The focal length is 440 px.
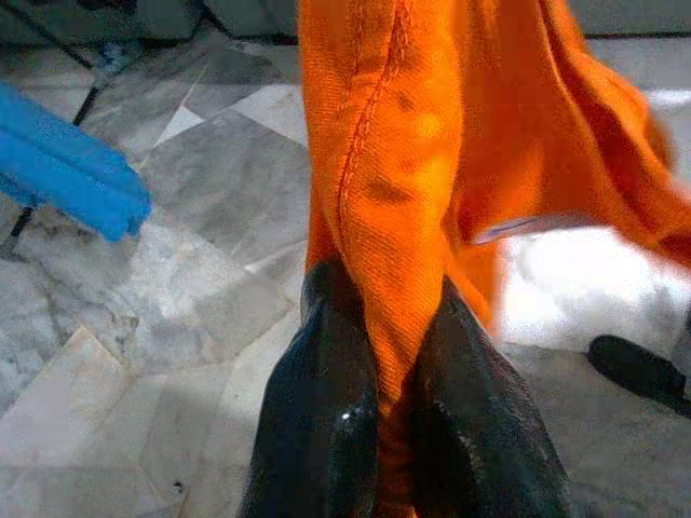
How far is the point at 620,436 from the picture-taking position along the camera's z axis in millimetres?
644

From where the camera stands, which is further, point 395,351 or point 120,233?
point 120,233

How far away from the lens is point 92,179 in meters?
0.69

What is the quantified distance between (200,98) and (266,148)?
0.911ft

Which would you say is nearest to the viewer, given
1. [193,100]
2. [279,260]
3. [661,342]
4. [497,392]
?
[497,392]

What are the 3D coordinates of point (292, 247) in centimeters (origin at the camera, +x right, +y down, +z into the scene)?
(-11.6, -1.6, 90.3)

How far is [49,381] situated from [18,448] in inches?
5.21

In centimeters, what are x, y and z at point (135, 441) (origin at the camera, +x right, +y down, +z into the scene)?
(-40.3, 35.4, 82.4)

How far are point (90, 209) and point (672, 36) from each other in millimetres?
1175

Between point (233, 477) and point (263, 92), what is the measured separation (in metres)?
0.87

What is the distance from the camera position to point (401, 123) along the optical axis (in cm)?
6.8

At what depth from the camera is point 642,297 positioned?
728 mm

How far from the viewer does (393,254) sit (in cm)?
6.3

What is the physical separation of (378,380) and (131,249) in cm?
105.6

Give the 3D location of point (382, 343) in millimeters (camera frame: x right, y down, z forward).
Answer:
(5, 13, 64)

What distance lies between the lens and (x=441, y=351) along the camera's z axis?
6.1 centimetres

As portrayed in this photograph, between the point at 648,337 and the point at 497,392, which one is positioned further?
the point at 648,337

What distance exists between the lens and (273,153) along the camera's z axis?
1.01 metres

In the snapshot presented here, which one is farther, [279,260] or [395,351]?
[279,260]

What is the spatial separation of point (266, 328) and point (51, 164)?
442 millimetres

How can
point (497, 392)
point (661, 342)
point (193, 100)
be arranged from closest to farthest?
1. point (497, 392)
2. point (661, 342)
3. point (193, 100)

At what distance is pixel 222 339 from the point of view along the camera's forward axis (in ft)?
2.82

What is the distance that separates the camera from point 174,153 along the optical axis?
108.1cm
